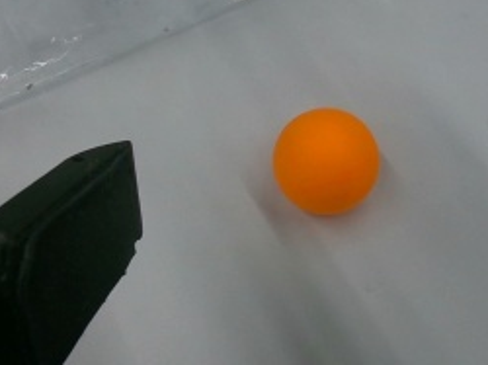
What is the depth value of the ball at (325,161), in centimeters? 14.4 cm
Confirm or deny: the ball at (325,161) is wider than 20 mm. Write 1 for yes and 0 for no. 1
